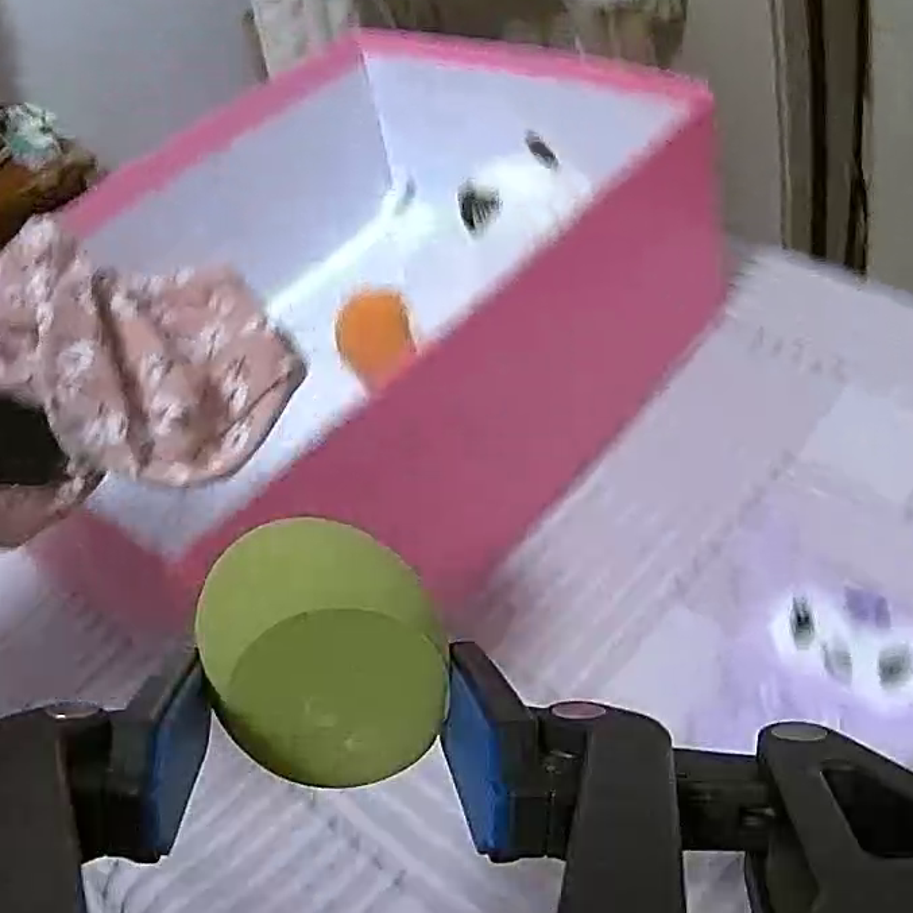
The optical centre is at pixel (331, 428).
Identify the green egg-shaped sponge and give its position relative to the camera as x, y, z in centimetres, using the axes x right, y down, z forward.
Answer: 0.0, 2.9, 13.8
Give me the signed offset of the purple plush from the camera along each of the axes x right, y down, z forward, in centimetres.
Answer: 13.9, 5.8, 24.4
